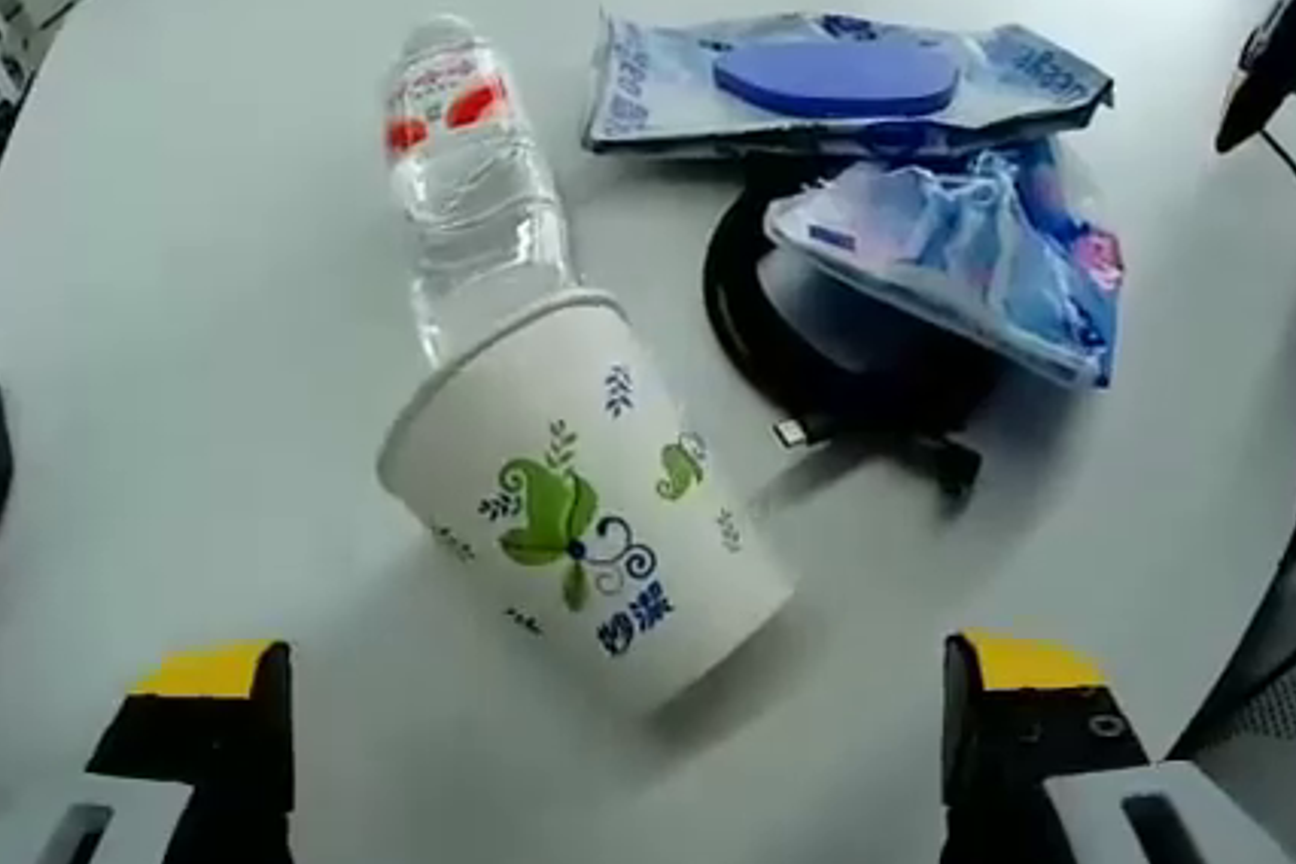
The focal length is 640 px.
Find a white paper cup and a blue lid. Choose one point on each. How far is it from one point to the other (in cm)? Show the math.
White paper cup: at (543, 454), depth: about 11.9 cm
Blue lid: at (798, 80), depth: about 22.9 cm
Offset across the image: about 15.4 cm
Depth offset = 22.9 - 11.9 = 11.0 cm
Distance = sqrt(offset across the image^2 + depth offset^2) = sqrt(15.4^2 + 11.0^2) = 18.9 cm
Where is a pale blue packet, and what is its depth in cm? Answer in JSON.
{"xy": [1020, 83], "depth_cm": 21.2}
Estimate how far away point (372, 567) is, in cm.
17.6
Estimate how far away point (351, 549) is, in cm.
17.9
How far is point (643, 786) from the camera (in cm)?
14.1
